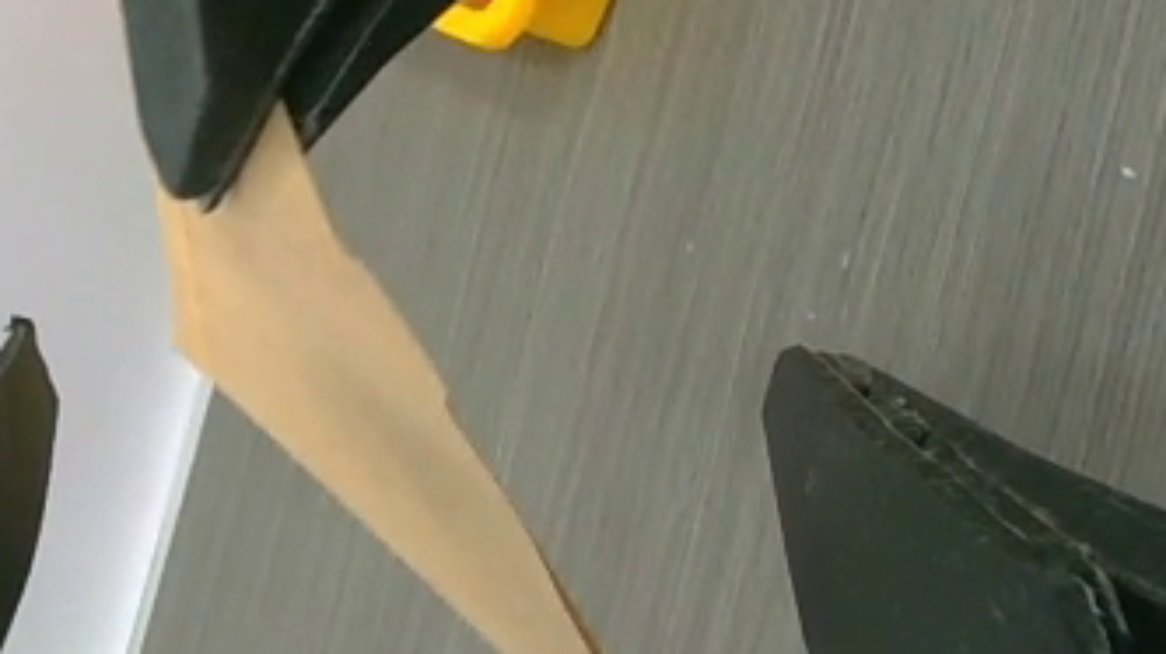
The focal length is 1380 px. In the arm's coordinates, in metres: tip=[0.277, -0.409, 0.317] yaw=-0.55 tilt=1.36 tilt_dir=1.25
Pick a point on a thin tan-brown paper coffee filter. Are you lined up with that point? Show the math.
Thin tan-brown paper coffee filter: at (285, 320)
Spot straight below the gripper: (436, 388)
Gap right in the image ≈ -0.023 m
Gap up in the image ≈ 0.012 m
Image right, in the arm's axes = (cos(yaw), sin(yaw)) = (cos(-0.55), sin(-0.55)) = (0.853, -0.523)
Image up, in the arm's axes = (-sin(yaw), cos(yaw)) = (0.523, 0.853)
Move = gap right × image right + gap up × image up = -0.023 × (0.853, -0.523) + 0.012 × (0.523, 0.853) = (-0.013, 0.022) m
Goal = tip + move = (0.277, -0.409) + (-0.013, 0.022) = (0.264, -0.387) m
Length of the move = √((-0.013)² + 0.022²) = 0.026 m
Lined up (within 0.02 m)? 0.026 ≥ 0.02, so no
